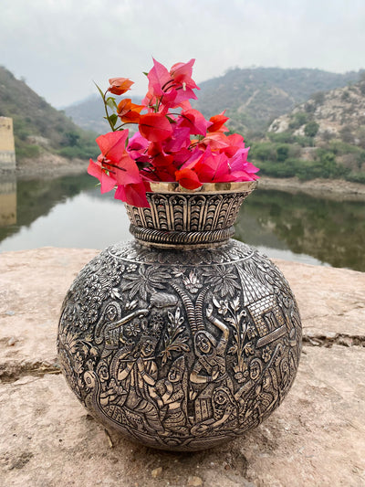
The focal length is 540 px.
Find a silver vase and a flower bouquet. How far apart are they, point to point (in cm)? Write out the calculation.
Silver vase: at (182, 324), depth ~ 52.8 cm
Flower bouquet: at (164, 140), depth ~ 53.5 cm
Offset in the image plane ~ 18.2 cm
Depth offset = 53.5 - 52.8 = 0.7 cm
Straight-line distance = sqrt(offset in the image plane**2 + depth offset**2) = sqrt(18.2**2 + 0.7**2) = 18.2 cm
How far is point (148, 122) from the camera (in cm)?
51.6
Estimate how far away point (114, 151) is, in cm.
50.6
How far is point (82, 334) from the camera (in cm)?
56.2
